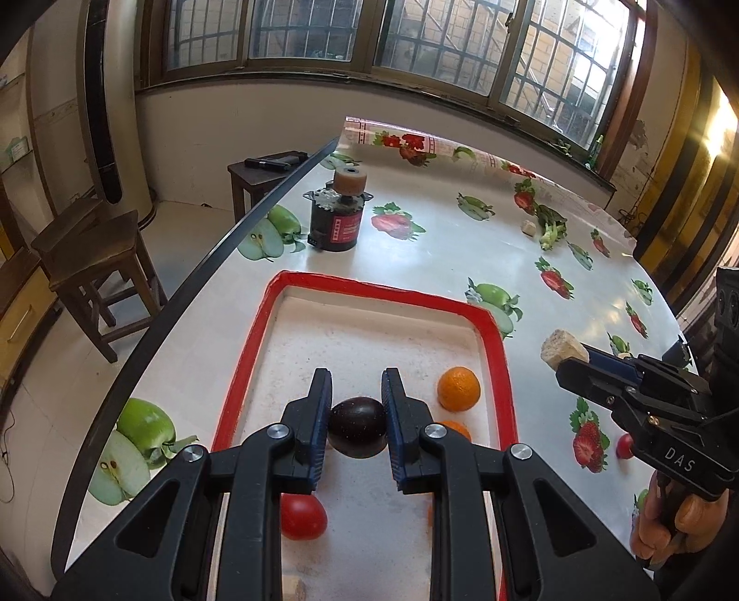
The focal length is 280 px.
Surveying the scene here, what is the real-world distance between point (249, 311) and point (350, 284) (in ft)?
0.303

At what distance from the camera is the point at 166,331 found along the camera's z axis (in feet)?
0.640

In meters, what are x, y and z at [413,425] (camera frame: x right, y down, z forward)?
(0.018, 0.038, 0.082)

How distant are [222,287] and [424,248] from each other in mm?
244

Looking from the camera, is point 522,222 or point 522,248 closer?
point 522,248

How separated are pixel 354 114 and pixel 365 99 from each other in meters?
0.090

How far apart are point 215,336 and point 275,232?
0.142 metres

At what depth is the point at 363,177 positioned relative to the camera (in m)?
0.267

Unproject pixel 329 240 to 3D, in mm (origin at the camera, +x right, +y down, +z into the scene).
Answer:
(-28, -69, 305)

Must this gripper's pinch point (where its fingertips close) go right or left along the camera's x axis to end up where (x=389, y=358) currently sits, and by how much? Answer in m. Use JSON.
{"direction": "right", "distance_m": 0.029}

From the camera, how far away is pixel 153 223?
57.60 inches

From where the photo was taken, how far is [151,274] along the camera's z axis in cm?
94.2

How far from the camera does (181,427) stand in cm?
16.2

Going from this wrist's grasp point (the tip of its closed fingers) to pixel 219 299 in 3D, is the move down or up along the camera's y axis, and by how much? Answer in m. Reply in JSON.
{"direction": "up", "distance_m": 0.038}

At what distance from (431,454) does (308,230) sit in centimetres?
29.9

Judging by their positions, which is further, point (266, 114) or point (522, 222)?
point (266, 114)

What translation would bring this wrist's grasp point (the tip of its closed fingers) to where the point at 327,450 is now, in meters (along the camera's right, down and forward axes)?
(-0.019, 0.066, 0.047)

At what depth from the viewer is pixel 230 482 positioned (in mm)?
64

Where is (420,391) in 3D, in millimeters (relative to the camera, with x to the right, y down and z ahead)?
(53, 71, 218)

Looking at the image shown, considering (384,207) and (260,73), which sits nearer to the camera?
(384,207)

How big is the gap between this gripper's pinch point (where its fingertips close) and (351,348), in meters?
0.105

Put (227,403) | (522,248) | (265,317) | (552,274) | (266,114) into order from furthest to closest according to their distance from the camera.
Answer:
1. (266,114)
2. (522,248)
3. (552,274)
4. (265,317)
5. (227,403)

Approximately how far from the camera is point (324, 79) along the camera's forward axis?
97.7cm

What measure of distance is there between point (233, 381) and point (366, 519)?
0.418ft

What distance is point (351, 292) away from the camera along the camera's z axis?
0.828ft

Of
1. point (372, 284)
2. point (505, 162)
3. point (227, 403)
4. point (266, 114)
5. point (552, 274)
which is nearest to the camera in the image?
point (227, 403)

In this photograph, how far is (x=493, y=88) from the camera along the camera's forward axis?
35.71 inches
